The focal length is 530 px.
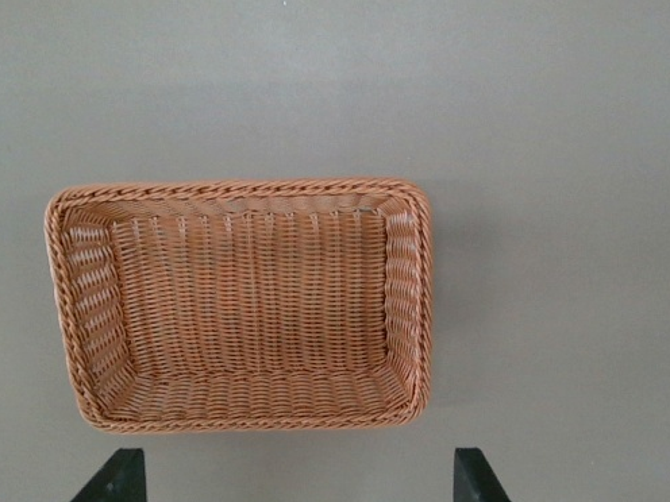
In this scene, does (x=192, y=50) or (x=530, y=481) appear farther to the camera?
(x=530, y=481)

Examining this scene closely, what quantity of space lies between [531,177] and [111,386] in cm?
47.1

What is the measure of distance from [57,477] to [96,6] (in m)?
0.503

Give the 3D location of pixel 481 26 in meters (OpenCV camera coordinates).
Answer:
(0.136, -0.208, 0.487)

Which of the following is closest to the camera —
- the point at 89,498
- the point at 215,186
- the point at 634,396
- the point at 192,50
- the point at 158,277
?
the point at 89,498

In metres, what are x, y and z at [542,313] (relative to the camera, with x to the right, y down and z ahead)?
(0.219, 0.067, 0.551)

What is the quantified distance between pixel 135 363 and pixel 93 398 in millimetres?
58

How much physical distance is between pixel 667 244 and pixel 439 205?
0.243m

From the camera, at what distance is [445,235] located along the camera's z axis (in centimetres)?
53.1

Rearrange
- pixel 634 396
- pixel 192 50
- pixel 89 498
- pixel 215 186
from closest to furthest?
1. pixel 89 498
2. pixel 215 186
3. pixel 192 50
4. pixel 634 396

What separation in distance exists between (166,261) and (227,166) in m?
0.114

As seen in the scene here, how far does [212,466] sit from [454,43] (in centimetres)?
51.3

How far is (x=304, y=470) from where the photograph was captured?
1.932 ft

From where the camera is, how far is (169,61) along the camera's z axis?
0.488 meters

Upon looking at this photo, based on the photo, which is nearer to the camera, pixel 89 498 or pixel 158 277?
pixel 89 498

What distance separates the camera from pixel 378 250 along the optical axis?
526 millimetres

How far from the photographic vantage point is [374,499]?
60.0 centimetres

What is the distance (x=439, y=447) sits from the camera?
0.586 m

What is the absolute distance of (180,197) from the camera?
18.09 inches

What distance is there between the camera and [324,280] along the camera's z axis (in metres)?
0.533

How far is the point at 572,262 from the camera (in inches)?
21.25

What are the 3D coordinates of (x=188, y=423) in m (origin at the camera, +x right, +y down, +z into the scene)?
(-0.143, 0.169, 0.507)

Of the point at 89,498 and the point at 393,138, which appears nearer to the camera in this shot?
the point at 89,498
